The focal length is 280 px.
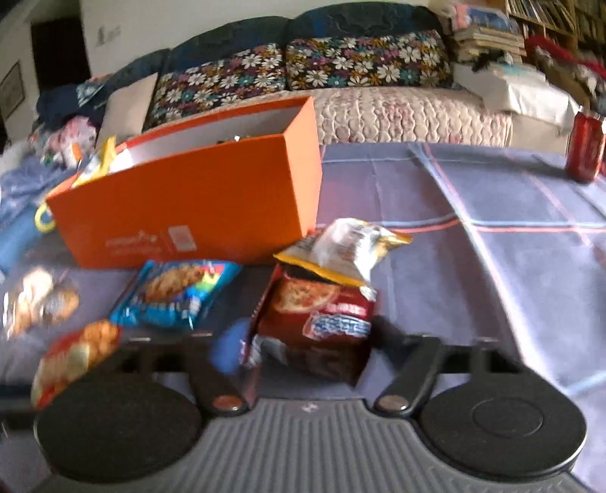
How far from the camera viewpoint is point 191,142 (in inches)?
12.69

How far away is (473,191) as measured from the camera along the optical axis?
0.279 m

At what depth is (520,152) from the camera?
1.214 feet

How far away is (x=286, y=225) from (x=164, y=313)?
10.6 centimetres

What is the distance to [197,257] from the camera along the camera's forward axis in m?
0.223

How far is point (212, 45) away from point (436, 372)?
1.684 metres

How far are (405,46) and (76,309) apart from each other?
4.644 ft

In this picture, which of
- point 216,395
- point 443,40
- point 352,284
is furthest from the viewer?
point 443,40

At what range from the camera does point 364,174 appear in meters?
0.335

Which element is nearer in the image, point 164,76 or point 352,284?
point 352,284

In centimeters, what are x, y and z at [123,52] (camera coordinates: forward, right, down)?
(132.6, -139.2, -146.4)

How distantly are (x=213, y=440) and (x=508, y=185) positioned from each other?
378 mm

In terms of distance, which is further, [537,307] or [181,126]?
[181,126]

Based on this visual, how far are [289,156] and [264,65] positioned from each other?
1.268 meters

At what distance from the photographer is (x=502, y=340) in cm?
13.6

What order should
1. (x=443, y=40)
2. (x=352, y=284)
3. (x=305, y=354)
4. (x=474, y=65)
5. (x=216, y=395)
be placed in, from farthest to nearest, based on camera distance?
(x=443, y=40) > (x=474, y=65) > (x=352, y=284) > (x=305, y=354) > (x=216, y=395)

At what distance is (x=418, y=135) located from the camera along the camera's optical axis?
705mm

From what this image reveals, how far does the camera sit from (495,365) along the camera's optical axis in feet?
0.231

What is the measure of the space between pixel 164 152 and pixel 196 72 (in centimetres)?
120.9

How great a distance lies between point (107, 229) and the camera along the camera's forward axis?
21.3 centimetres

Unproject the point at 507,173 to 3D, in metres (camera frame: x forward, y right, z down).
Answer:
(0.312, 0.270, -0.109)

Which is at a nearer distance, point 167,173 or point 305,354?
point 305,354

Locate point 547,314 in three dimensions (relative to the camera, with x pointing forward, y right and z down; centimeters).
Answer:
(14.3, 16.5, 4.4)
